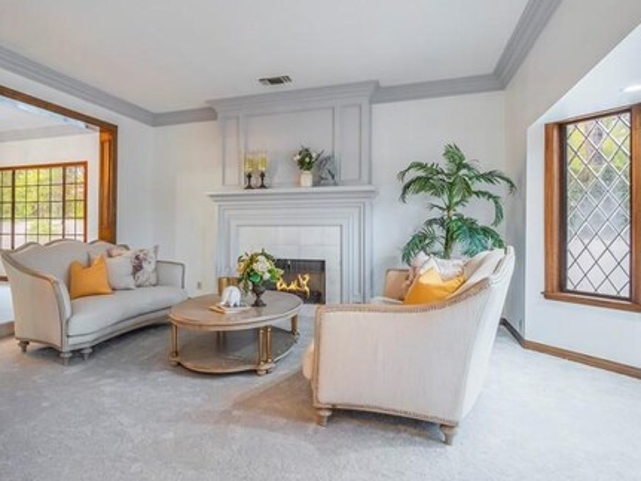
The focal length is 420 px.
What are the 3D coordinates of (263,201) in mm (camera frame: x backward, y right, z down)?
(-5055, -708, -472)

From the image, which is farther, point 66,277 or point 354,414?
point 66,277

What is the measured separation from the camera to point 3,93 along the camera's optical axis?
11.9 ft

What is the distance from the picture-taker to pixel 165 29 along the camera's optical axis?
3190 millimetres

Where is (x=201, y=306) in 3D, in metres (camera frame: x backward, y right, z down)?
(-3.20, -0.94, 0.50)

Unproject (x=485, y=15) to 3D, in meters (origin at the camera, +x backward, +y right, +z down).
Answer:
(-3.34, 1.21, -1.69)

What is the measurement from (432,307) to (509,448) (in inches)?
30.4

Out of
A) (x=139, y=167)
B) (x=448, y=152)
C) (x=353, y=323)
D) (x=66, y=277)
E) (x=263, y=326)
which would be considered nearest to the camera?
(x=353, y=323)

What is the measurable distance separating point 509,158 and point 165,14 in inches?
140

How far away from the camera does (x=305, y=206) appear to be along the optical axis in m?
4.97

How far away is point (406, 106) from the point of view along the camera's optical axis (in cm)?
492

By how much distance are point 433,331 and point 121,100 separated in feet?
15.3

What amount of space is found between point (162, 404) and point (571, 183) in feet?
11.7

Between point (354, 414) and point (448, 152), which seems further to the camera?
point (448, 152)

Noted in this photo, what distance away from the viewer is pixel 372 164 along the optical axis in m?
5.01

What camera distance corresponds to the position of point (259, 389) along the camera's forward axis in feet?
8.92

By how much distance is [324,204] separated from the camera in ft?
16.1

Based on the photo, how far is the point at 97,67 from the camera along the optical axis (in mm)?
3870

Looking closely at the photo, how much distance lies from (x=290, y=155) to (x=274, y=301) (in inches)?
89.0

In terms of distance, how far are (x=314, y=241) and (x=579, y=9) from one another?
312cm

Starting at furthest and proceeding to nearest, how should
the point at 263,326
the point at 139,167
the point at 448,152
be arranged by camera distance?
the point at 139,167
the point at 448,152
the point at 263,326

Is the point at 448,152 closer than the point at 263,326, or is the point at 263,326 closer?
the point at 263,326

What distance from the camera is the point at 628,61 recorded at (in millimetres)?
2534
